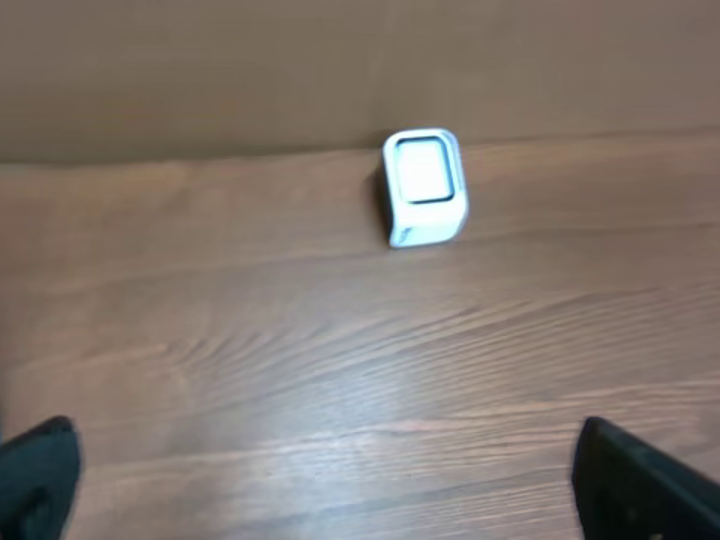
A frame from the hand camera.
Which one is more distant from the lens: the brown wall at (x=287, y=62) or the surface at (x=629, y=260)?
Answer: the surface at (x=629, y=260)
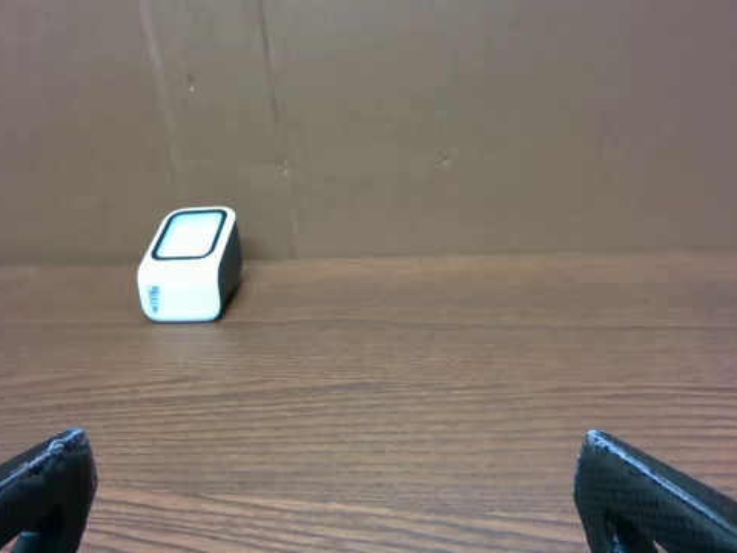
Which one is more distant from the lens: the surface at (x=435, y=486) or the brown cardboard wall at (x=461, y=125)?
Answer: the brown cardboard wall at (x=461, y=125)
